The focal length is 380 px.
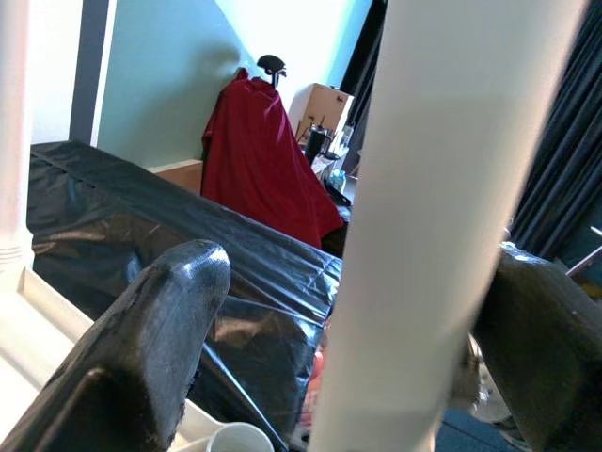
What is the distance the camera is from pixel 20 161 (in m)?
0.36

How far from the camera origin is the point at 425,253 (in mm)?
70

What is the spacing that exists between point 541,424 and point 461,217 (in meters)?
0.04

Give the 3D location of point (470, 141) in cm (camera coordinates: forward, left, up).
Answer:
(6.5, -2.8, 1.5)

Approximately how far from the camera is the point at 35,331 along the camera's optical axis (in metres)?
0.35

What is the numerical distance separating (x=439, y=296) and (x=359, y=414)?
31 millimetres

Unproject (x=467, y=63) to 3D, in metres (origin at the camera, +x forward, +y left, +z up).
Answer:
(0.062, -0.027, 0.027)

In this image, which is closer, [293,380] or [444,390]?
[444,390]

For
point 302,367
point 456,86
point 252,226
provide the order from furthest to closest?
point 252,226 → point 302,367 → point 456,86

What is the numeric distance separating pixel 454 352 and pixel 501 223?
2.9 centimetres

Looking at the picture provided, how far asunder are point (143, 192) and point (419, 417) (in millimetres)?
775

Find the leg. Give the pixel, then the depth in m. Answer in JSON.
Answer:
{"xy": [442, 188], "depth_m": 0.067}

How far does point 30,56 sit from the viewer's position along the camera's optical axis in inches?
13.18

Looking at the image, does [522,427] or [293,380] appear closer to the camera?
[522,427]

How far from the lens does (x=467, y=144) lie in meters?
0.07

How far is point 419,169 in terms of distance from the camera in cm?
6.7

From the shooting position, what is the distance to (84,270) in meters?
0.47

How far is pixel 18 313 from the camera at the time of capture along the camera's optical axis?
0.36 meters
